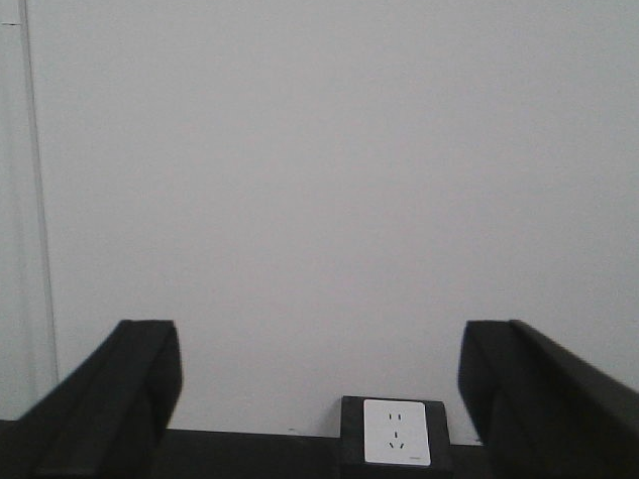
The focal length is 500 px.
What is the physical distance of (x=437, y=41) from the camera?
24.98 inches

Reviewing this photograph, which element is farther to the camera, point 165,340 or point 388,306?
point 388,306

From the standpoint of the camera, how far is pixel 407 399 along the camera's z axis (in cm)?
74.1

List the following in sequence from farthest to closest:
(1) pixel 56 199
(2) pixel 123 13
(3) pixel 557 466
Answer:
(1) pixel 56 199 > (2) pixel 123 13 > (3) pixel 557 466

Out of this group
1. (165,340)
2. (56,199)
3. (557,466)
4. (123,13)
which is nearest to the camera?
(557,466)

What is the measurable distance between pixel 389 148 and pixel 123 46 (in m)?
0.372

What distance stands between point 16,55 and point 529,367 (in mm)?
752

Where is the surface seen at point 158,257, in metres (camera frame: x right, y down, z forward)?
(-0.227, 0.026, 0.706)

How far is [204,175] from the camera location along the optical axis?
0.680 metres

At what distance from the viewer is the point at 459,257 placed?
0.696 m

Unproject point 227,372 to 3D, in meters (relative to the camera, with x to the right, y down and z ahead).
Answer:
(-0.135, 0.197, 0.744)

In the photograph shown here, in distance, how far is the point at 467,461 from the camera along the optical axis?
0.707 m

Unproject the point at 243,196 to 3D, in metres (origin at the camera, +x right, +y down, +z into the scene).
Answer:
(-0.104, -0.060, 0.684)

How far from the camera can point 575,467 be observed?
0.233 ft

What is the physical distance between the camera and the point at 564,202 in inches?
26.60

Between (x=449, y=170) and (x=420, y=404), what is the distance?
13.03 inches

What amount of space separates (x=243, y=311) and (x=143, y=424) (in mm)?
636

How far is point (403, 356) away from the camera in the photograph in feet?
2.394

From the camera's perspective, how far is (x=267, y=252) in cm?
70.1

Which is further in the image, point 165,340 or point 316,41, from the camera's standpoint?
point 316,41

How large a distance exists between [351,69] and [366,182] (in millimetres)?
150

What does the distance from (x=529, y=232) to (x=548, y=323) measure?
136 millimetres

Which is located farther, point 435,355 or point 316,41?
point 435,355
